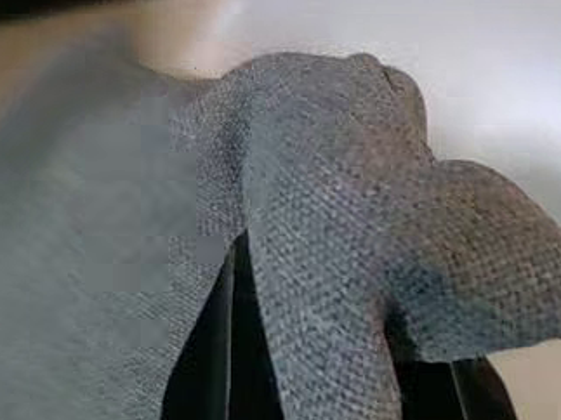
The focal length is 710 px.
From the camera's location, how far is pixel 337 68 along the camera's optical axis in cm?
10.6

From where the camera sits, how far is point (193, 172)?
0.130 meters

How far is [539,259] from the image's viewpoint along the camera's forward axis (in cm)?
7.3

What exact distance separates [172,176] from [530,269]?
7.8 cm

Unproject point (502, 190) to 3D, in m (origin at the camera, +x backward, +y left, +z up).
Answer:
(-0.078, -0.024, 0.002)

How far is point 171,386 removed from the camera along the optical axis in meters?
0.082

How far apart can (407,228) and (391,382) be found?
0.015 m

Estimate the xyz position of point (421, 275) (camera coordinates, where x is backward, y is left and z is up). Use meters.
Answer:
(-0.071, -0.014, -0.006)

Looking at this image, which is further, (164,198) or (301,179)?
(164,198)

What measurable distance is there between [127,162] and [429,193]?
0.286 feet

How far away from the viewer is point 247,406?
0.073m

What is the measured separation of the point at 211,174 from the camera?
0.419 feet

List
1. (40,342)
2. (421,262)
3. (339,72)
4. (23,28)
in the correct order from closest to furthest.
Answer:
(421,262), (339,72), (40,342), (23,28)

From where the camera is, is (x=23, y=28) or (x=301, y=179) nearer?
(x=301, y=179)

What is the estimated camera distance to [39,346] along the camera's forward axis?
0.471 ft

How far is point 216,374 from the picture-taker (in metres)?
0.077

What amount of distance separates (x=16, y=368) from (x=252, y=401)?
0.291 ft

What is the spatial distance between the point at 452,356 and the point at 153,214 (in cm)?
7.5

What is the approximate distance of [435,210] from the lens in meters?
0.073

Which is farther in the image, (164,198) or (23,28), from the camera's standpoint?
(23,28)

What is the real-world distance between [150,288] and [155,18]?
663mm

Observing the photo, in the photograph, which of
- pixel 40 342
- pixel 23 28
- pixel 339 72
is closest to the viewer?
pixel 339 72

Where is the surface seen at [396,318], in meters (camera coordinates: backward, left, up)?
(-0.073, -0.012, -0.011)
